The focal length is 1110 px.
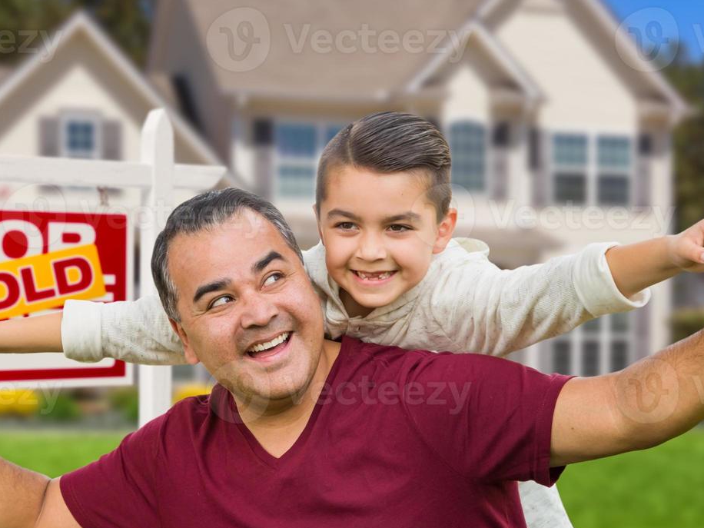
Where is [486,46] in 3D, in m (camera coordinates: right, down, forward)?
(2.39, -3.85, 19.78)

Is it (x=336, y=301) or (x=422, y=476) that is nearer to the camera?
(x=422, y=476)

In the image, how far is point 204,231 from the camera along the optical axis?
7.80 feet

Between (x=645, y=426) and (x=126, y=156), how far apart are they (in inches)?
714

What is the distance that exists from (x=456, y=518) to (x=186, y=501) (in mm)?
591

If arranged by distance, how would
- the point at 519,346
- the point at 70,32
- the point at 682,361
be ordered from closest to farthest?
1. the point at 682,361
2. the point at 519,346
3. the point at 70,32

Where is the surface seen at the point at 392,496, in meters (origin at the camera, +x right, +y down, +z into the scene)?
(0.08, 0.47, 2.24)

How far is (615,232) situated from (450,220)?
58.9ft

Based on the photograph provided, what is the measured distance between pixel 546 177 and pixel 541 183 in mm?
162

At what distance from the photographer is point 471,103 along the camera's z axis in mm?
19852

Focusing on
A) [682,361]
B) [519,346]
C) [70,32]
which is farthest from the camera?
[70,32]

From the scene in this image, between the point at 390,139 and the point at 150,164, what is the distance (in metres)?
1.30

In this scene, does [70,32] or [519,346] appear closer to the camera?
[519,346]

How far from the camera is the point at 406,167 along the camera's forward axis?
266 cm

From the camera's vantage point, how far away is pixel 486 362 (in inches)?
89.5

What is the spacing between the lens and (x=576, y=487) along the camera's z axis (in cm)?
1359

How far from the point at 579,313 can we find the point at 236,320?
0.70m

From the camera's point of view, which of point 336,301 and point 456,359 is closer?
point 456,359

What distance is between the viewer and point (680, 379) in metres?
2.04

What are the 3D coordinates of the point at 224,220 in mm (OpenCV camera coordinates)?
(-275, -94, 2380)

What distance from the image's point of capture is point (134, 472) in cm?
258

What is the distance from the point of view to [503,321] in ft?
7.78

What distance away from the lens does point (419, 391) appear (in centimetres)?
227
